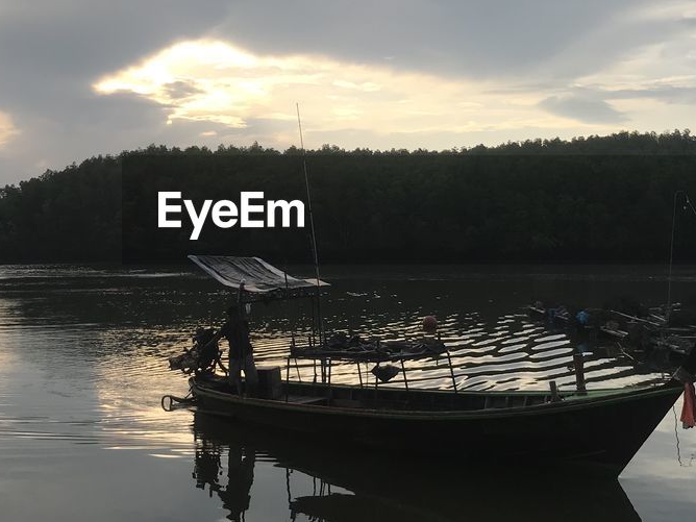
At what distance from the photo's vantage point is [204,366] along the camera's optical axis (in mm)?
18737

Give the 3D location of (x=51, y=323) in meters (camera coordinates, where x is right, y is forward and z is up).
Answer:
(-12.73, 37.39, -2.68)

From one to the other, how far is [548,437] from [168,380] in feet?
40.8

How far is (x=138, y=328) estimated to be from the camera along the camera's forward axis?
116 ft

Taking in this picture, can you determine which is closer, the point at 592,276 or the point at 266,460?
the point at 266,460

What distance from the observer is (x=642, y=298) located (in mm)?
46271

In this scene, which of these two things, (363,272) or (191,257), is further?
(363,272)

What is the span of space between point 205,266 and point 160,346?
499 inches

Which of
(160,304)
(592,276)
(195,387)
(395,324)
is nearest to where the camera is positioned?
(195,387)

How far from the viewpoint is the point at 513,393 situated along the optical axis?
47.9ft

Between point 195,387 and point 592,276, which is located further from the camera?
point 592,276

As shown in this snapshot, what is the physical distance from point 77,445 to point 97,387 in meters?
6.24

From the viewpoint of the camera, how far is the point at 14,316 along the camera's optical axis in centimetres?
4096

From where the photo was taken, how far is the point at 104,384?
2247 cm

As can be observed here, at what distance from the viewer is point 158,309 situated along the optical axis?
142 ft

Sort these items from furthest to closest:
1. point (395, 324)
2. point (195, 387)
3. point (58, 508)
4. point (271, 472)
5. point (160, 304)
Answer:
point (160, 304)
point (395, 324)
point (195, 387)
point (271, 472)
point (58, 508)

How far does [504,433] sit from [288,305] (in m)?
33.3

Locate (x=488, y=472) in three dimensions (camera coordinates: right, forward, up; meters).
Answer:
(2.18, 13.96, -3.30)

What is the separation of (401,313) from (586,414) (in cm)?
2758

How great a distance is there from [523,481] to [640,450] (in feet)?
9.58

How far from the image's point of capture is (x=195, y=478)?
14328mm

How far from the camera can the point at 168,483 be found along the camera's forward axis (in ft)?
45.8

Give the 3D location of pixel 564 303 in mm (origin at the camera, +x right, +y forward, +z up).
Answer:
(10617, 43601, -2084)
